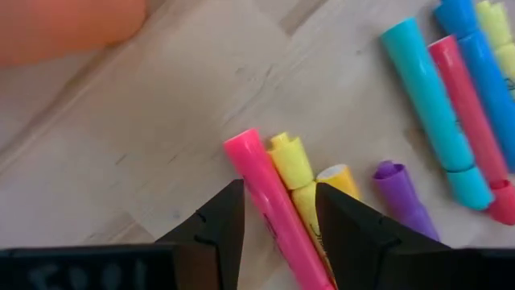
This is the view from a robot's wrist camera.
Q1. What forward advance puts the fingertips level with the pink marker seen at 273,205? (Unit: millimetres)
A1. Roughly 14 millimetres ahead of the tips.

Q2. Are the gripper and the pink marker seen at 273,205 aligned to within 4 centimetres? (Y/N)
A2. Y.

